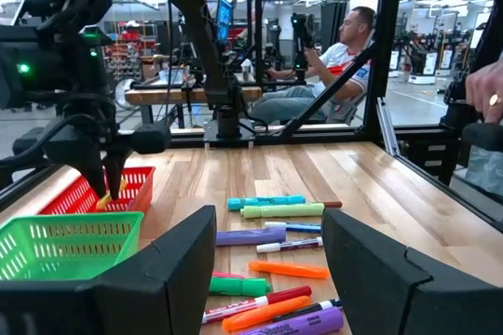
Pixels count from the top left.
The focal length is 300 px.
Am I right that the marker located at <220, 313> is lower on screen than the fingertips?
Yes.
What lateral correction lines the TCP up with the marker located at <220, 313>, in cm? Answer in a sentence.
The left-right offset of the marker located at <220, 313> with respect to the end effector is 3.6 centimetres left.
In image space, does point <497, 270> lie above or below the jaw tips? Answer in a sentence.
Point <497, 270> appears below the jaw tips in the picture.
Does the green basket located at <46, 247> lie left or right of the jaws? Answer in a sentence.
To bring the tool in line with the green basket located at <46, 247>, nudge it left.
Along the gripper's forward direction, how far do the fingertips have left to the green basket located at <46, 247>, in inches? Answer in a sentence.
Looking down the gripper's axis, the fingertips are behind the green basket located at <46, 247> by 8.1 inches.
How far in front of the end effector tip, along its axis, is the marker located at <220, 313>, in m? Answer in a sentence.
The forward distance from the fingertips along the tool axis to the marker located at <220, 313> is 0.123 metres.
